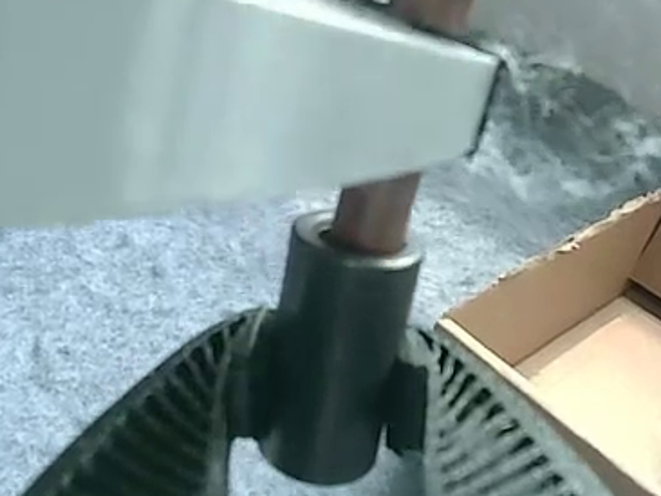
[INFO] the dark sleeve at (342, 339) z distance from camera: 107 mm
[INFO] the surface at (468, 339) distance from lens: 244 mm
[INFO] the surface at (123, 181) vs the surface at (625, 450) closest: The surface at (123, 181)
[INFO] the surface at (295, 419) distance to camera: 113 mm
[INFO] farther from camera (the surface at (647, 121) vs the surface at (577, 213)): The surface at (647, 121)
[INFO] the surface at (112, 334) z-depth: 310 mm
